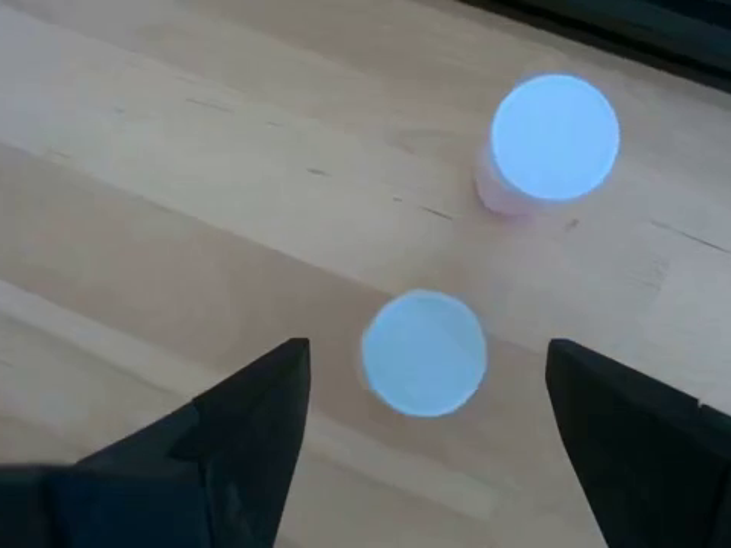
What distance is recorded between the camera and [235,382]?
0.262 ft

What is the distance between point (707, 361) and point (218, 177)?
6.81 inches

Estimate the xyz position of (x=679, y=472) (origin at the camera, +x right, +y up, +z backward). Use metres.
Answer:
(0.044, -0.028, -0.067)

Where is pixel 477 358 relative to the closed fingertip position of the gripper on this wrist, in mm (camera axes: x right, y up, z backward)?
(7, 0, 5)

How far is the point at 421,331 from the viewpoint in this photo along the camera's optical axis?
0.104 meters

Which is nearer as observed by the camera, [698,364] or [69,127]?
[698,364]

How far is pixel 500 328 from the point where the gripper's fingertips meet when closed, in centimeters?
5.9

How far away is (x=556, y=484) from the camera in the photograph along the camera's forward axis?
159 millimetres

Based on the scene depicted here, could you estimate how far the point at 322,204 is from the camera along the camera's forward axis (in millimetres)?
169

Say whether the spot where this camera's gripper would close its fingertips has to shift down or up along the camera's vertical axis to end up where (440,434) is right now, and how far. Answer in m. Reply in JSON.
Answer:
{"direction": "down", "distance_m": 0.037}

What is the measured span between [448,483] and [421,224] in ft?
0.288

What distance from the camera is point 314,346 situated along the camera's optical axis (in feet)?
0.562

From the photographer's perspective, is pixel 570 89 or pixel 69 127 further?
pixel 69 127

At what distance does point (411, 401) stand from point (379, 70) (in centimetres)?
11.2

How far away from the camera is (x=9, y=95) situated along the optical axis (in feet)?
0.613

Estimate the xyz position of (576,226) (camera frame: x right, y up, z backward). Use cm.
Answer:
(6.8, 1.6, -15.5)

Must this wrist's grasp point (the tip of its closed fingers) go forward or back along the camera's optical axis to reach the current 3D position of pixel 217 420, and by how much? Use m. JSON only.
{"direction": "back", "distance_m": 0.041}

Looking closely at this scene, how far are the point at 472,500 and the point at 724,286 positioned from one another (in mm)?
107

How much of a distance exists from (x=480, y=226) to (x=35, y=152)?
164mm

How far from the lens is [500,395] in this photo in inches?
6.35

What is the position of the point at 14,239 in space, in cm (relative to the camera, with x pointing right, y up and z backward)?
(-13.0, 1.3, -18.9)

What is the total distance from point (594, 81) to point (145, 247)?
16.3 cm

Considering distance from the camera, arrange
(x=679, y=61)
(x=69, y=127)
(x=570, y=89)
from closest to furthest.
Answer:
(x=570, y=89) < (x=679, y=61) < (x=69, y=127)

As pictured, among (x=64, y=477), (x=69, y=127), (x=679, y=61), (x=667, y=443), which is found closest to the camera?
(x=64, y=477)

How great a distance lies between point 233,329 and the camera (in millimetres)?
176

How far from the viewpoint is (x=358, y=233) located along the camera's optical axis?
0.167m
